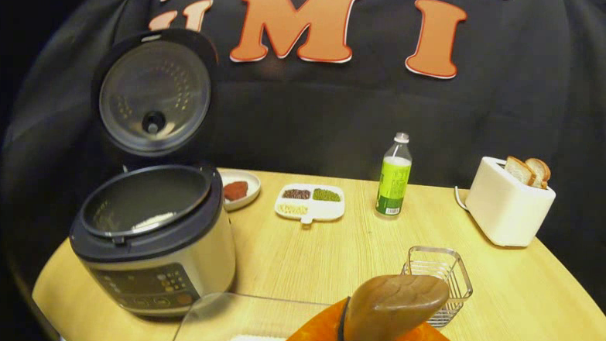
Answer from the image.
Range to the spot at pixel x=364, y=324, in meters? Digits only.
0.073
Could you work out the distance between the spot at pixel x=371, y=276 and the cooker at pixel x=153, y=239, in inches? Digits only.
12.6
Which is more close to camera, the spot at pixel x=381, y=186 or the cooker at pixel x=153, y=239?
cooker at pixel x=153, y=239
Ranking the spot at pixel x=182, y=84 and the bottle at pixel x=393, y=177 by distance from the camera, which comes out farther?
bottle at pixel x=393, y=177
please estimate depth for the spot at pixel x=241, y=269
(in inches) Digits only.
14.9
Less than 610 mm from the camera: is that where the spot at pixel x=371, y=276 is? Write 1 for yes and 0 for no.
1
